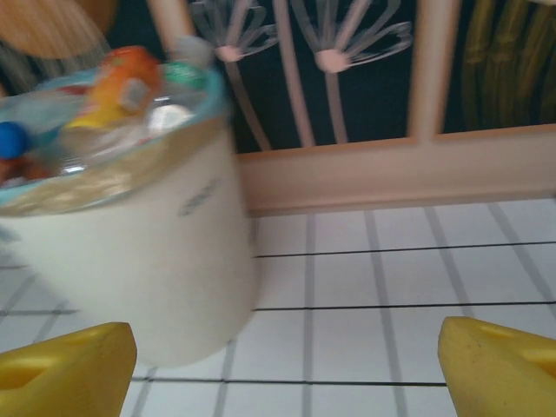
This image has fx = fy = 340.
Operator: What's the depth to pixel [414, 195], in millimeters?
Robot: 613 mm.
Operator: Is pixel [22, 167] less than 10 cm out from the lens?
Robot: No
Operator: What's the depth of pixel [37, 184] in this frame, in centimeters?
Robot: Roughly 22.7 cm from the viewpoint.
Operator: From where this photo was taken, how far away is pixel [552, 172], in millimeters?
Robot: The depth is 569 mm.
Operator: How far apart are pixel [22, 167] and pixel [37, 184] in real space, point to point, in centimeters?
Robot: Close to 10.2 cm.
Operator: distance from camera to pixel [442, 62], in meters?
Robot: 0.475 m from the camera.
